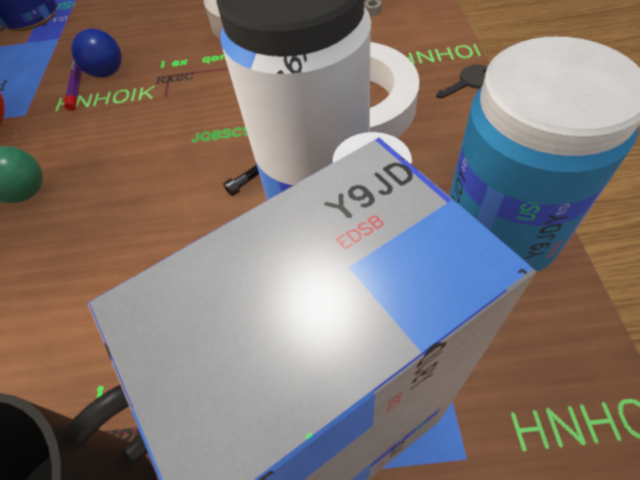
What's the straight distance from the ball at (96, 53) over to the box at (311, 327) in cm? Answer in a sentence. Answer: The vector from the ball at (96, 53) to the box at (311, 327) has a length of 40.9 centimetres.
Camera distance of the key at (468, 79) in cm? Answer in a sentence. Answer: The key at (468, 79) sits 37.6 centimetres from the camera.
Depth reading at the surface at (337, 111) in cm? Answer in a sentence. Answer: Measured from the camera, the surface at (337, 111) is 21.6 centimetres away.
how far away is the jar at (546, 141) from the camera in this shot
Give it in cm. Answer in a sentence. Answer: The jar at (546, 141) appears at a camera distance of 18.4 centimetres.
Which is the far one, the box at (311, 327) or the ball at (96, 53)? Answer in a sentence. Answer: Of the box at (311, 327) and the ball at (96, 53), the more distant from the viewpoint is the ball.
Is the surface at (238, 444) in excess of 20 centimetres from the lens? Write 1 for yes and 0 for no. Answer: 0
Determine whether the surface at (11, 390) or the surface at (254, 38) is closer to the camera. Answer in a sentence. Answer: Weighing the surface at (11, 390) against the surface at (254, 38) for camera distance, the nearer is the surface at (254, 38).
